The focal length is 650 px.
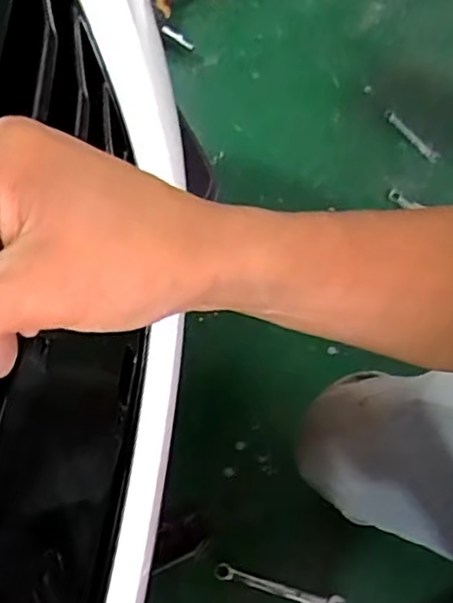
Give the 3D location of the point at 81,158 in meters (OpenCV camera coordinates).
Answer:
(-0.049, -0.048, 0.236)

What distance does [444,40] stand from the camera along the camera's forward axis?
1242 millimetres

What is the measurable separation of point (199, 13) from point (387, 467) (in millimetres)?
1062

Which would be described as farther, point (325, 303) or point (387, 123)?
point (387, 123)

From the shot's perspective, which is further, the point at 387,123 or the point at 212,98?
the point at 212,98

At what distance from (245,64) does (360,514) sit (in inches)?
36.88

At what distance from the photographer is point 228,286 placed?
0.828ft

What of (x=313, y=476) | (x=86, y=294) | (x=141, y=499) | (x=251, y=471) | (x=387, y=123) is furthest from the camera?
(x=387, y=123)

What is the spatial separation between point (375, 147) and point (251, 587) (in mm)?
758

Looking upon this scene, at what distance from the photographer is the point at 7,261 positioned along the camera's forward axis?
222mm

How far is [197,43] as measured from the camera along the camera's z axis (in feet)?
4.378

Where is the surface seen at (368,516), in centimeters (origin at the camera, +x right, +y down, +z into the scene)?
(15.2, 23.1, 67.0)

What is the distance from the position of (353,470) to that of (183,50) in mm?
953

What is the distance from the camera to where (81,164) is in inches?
9.25

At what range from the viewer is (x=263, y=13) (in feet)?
4.463

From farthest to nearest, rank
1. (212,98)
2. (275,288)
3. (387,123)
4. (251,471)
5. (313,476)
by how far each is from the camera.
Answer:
(212,98), (387,123), (251,471), (313,476), (275,288)

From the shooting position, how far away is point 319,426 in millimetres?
707

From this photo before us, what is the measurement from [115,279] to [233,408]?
0.724 m

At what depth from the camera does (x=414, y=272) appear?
298 millimetres

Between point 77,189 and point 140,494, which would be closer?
point 77,189

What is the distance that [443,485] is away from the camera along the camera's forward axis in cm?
59.2

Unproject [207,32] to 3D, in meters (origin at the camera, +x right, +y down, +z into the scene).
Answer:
(-0.034, -0.517, 1.345)

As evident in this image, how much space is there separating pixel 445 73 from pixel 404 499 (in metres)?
0.906
